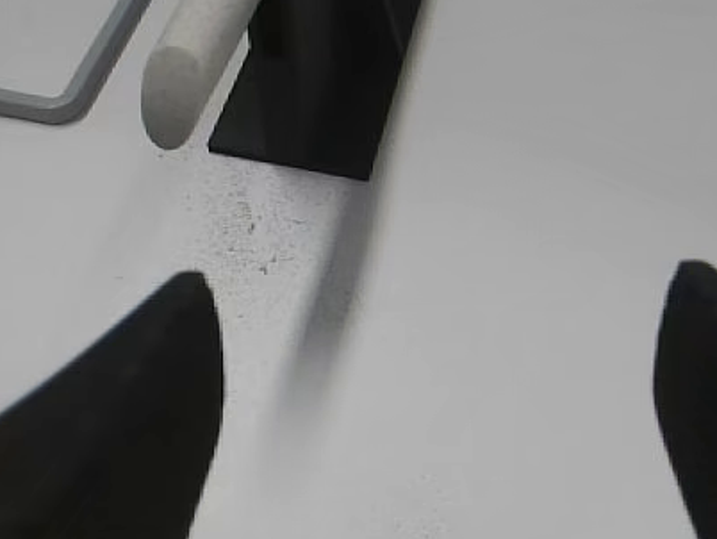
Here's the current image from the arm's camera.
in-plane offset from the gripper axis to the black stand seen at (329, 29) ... left: 0.048 m, down: 0.040 m
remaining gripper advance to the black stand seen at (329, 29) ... 0.292 m
